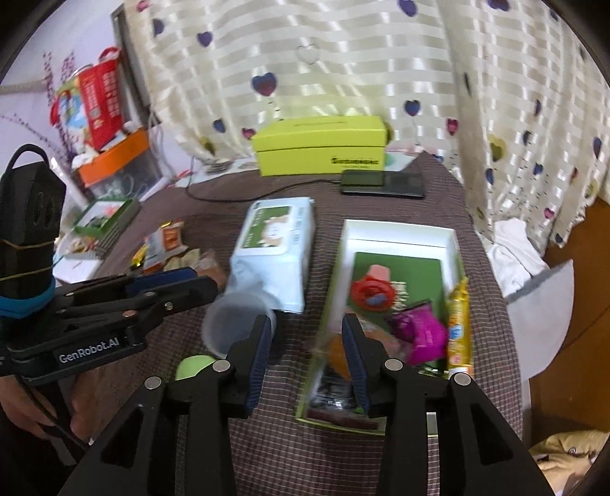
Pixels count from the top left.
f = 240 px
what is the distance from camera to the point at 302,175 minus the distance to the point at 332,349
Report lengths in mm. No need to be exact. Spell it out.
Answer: two hundred eighty-nine millimetres
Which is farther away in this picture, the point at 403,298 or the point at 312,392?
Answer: the point at 403,298
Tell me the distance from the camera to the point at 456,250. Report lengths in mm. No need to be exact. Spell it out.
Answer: two hundred forty-five millimetres
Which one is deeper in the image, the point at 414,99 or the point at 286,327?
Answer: the point at 414,99
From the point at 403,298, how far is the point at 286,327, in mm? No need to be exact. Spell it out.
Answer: one hundred thirty-seven millimetres
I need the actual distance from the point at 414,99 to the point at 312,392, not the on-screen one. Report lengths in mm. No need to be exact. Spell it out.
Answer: six hundred six millimetres
